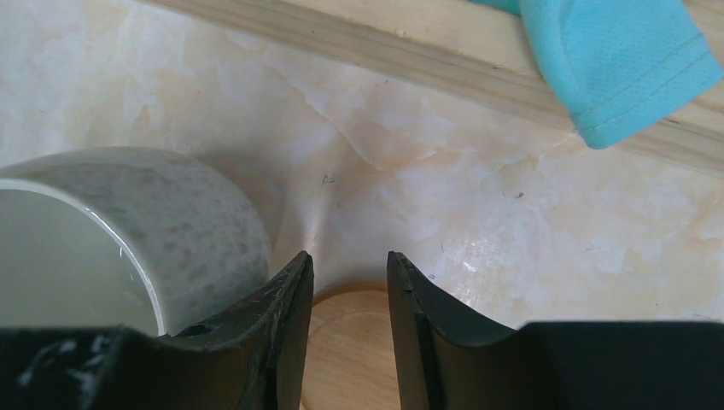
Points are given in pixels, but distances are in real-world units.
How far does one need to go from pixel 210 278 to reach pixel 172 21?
0.128 meters

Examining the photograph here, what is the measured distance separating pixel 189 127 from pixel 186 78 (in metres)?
0.022

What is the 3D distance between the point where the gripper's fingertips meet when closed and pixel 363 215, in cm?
2.8

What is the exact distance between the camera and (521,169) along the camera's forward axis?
0.166 metres

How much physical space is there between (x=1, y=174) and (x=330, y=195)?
110 mm

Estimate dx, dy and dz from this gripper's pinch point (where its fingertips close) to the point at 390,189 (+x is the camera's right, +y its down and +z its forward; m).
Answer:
(0.017, -0.029, 0.021)

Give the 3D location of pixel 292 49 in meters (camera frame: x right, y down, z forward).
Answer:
(-0.031, -0.071, 0.164)

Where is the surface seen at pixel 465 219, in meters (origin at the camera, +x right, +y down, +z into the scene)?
(0.047, 0.006, 0.169)

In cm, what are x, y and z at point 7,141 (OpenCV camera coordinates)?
(-17.1, -3.2, 17.5)

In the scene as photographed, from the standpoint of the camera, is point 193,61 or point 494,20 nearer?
point 494,20

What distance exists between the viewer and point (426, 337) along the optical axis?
0.240 ft

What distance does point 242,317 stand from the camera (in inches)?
3.22

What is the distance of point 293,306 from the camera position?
99 millimetres

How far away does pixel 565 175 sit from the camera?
0.165 meters

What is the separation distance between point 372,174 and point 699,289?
6.27 inches

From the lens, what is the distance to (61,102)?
0.565ft

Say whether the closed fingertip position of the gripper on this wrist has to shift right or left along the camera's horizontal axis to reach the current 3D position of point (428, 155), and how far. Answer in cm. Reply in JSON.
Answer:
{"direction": "right", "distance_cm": 3.4}

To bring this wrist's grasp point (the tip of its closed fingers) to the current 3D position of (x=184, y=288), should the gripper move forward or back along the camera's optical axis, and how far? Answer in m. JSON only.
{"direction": "back", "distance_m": 0.053}

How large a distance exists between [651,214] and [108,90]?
256 mm

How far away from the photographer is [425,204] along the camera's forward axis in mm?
170

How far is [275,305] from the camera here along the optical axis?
90mm

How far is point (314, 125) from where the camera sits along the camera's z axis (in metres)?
0.168

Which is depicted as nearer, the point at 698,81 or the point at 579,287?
the point at 698,81

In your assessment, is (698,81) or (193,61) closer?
(698,81)

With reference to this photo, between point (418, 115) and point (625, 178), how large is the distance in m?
0.097
